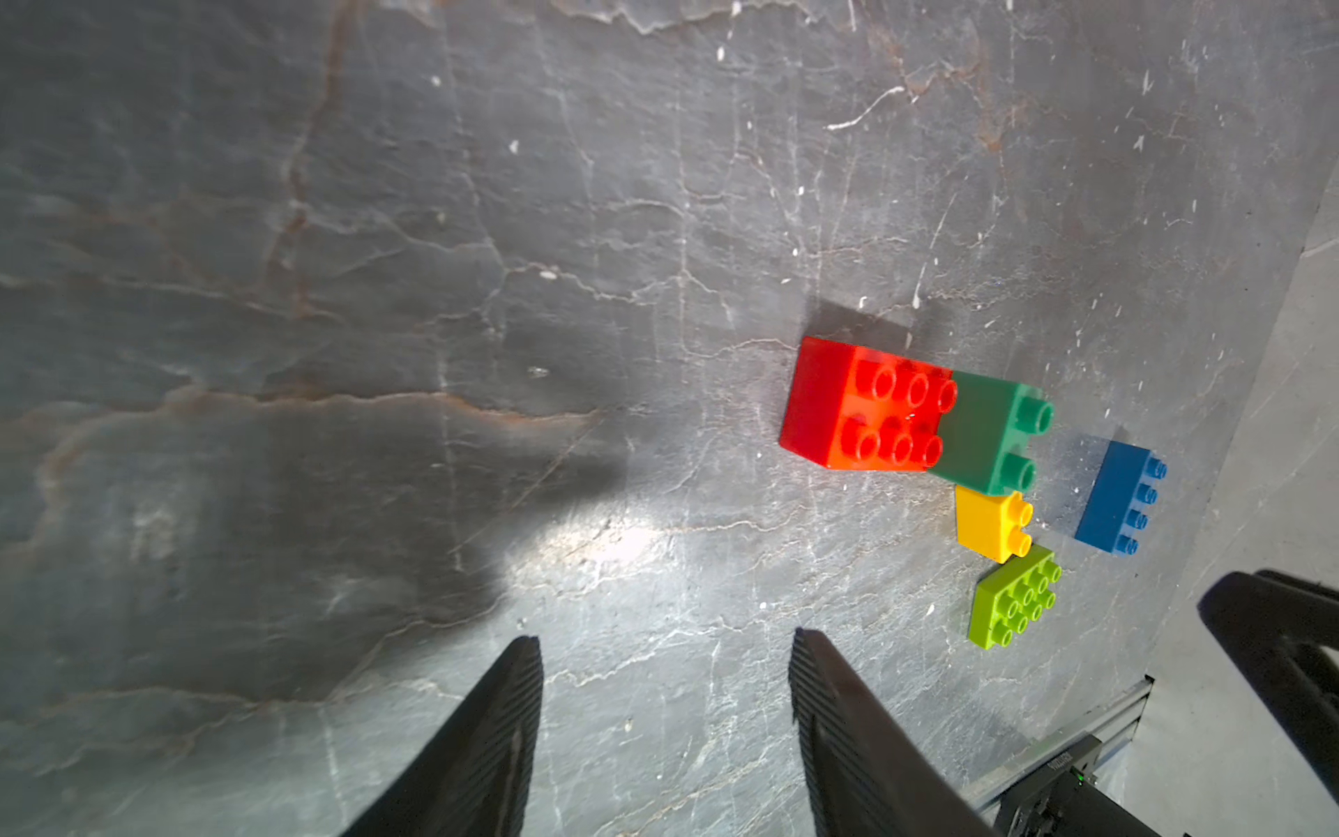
> Would the yellow brick near (992, 518) need a longer hook than the blue brick near (1132, 472) to pull it in to the camera? Format: JSON
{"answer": "no"}
> Would the left arm have the shorter reach to the blue brick near (1132, 472), if arms stood at the photo's left and right edges? Format: JSON
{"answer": "no"}
> If this photo were printed across a two-page spread, which page would the yellow brick near (992, 518) be on, right or left? Format: JSON
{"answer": "right"}
> Suppose the picture is rotated 270 degrees counterclockwise. Is the yellow brick near (992, 518) then in the top or bottom half? Format: JSON
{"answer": "bottom"}
> To tow the blue brick near (1132, 472) closer to the centre of the photo, which side of it should the rope be tied to, right or left? Format: JSON
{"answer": "left"}
